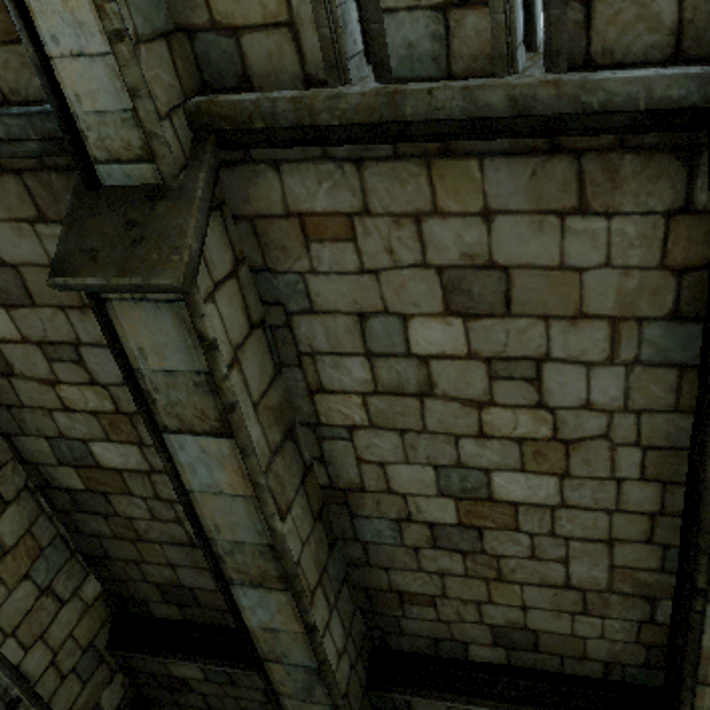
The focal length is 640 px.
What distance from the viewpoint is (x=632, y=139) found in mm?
3184

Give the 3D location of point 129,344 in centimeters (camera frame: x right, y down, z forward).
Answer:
(-140, -9, 446)

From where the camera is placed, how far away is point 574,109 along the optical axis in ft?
10.1

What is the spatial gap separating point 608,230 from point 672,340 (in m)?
0.90

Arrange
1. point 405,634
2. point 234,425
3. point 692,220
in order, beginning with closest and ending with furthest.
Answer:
point 692,220
point 234,425
point 405,634

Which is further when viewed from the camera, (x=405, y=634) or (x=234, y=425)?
(x=405, y=634)

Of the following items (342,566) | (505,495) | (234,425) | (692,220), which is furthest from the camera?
(342,566)

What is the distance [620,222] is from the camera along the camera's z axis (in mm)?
3487

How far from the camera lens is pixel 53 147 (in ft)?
14.6

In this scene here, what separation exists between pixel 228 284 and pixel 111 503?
3.65 metres

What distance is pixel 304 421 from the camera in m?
5.42

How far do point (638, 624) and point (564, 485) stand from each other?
74.2 inches

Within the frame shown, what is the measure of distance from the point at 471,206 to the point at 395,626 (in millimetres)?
4893

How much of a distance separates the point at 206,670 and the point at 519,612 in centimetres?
386

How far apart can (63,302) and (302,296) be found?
2037mm

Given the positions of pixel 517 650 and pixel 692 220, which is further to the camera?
pixel 517 650

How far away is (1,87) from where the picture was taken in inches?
174

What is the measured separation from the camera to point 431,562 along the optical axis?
6.10m

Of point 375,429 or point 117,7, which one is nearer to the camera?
point 117,7

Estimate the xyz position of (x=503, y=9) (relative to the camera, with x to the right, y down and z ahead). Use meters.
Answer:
(0.76, -1.77, 3.06)

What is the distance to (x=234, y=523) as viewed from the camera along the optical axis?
528cm

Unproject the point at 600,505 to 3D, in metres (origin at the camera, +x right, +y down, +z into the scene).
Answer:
(1.95, 1.19, 4.96)

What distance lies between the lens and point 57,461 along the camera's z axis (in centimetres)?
688
